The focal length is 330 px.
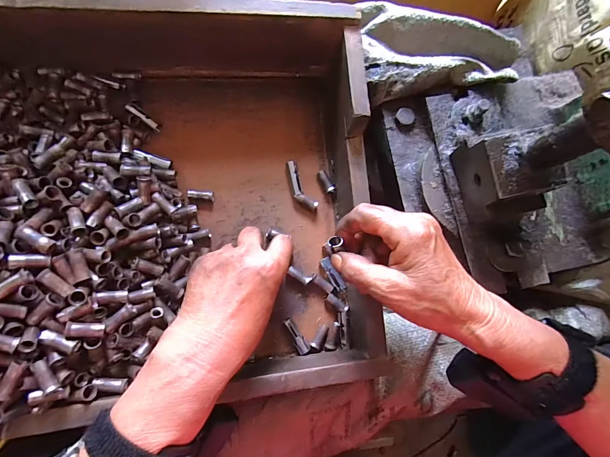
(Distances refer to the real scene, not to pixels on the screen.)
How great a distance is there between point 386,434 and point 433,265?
60.3 cm

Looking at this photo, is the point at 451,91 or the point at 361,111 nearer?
the point at 361,111

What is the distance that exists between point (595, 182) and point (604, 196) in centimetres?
1.6

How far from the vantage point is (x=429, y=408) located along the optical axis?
0.334 metres

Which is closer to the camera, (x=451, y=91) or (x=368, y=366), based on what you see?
(x=368, y=366)

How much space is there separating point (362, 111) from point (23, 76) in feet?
1.048

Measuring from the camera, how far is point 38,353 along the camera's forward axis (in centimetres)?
24.5

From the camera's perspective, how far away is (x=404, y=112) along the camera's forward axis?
1.133ft

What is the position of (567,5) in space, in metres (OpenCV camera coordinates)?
(0.303, -0.258, 0.387)

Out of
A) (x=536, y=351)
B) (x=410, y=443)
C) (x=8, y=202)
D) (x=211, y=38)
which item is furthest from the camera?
(x=410, y=443)

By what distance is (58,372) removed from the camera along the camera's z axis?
0.808 ft

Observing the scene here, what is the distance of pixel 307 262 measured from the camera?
1.152 feet

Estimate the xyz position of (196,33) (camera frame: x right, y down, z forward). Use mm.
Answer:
(-118, -213, 366)

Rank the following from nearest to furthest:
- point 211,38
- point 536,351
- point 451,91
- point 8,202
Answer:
point 536,351 → point 8,202 → point 451,91 → point 211,38

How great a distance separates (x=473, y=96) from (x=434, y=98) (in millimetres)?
40

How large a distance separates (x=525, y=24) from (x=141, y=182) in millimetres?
522

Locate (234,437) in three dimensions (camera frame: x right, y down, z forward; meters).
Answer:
(-0.068, 0.202, 0.322)

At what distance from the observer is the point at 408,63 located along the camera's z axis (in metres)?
0.333

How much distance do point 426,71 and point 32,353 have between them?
41.0cm

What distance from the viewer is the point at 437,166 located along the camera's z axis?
0.331 meters

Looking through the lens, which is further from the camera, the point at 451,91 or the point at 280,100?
the point at 280,100

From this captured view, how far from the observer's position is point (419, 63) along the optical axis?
0.331 m

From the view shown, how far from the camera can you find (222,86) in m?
0.377
